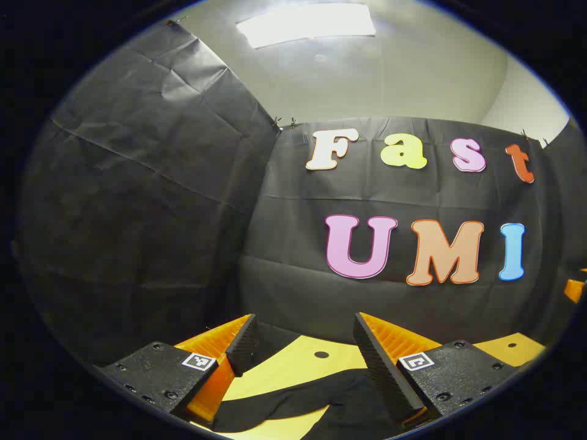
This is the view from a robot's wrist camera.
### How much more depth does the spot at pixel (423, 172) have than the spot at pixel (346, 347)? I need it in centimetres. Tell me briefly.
14.1 cm.

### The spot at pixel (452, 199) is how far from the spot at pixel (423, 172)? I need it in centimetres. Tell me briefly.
That's roughly 19.7 cm.

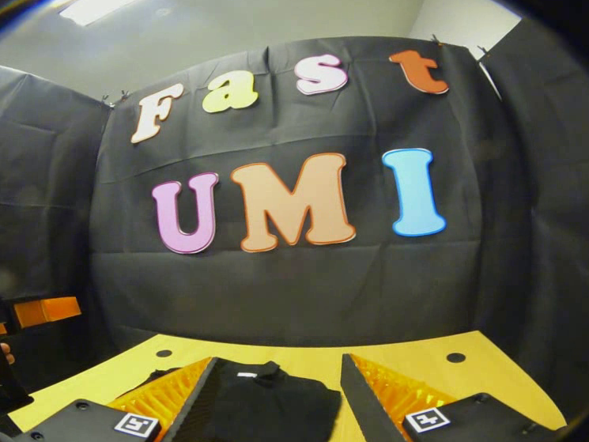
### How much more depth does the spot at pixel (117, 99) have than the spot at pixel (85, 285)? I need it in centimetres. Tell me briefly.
21.1 cm.

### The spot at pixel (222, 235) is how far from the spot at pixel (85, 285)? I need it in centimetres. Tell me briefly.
That's roughly 78.7 cm.

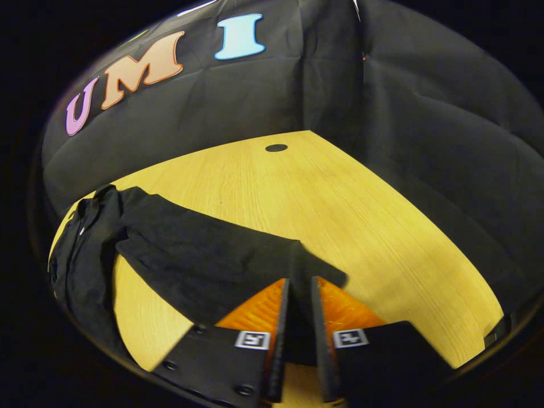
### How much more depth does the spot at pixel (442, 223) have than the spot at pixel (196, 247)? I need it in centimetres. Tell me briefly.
22.3 cm.

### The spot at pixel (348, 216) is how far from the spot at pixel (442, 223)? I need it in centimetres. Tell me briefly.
That's roughly 51.8 cm.

